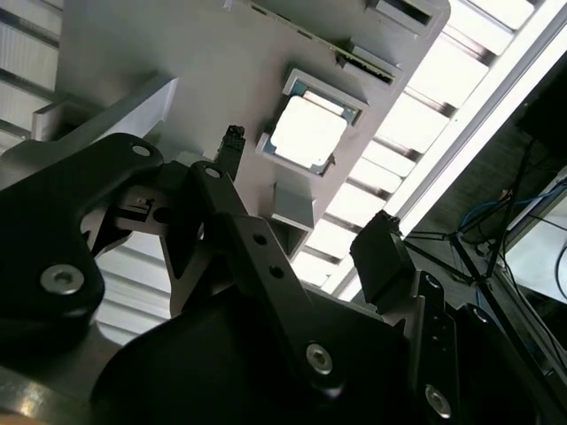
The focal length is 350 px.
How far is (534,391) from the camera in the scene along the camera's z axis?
86 mm

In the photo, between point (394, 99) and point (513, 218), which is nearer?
point (394, 99)

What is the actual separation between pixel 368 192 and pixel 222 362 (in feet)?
0.81

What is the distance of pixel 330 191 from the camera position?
284 mm

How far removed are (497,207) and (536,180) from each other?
18.3 cm

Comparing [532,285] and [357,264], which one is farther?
[532,285]

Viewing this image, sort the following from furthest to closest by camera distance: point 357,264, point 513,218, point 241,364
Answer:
point 513,218, point 357,264, point 241,364

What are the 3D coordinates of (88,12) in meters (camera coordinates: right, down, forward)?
(-0.122, -0.124, 0.218)

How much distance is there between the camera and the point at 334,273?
0.34 m

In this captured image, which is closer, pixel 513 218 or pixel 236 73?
pixel 236 73

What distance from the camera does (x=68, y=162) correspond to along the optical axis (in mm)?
84

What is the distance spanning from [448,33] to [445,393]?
0.749 ft

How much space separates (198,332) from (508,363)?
8.2 cm

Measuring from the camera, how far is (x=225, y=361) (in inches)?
2.46

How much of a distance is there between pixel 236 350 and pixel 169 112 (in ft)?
0.72

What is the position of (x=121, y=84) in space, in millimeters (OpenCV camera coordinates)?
(-111, -87, 241)

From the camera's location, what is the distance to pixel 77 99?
247 millimetres

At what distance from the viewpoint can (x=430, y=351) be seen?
0.08 metres

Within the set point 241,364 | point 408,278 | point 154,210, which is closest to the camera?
point 241,364

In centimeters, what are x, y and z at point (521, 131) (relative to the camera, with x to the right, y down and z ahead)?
(76.3, -25.3, 110.8)

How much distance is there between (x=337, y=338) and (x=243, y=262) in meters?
0.03

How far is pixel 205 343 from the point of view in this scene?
64mm

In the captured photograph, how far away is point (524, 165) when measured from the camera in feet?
3.66
